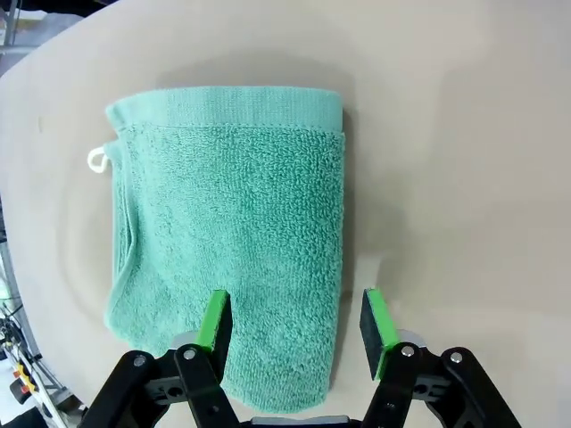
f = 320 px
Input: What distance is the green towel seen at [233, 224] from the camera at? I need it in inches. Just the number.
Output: 5.7
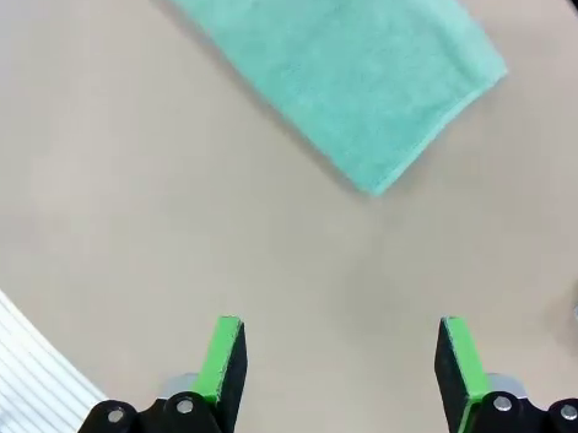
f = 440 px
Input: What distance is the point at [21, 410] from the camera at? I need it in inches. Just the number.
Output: 22.6
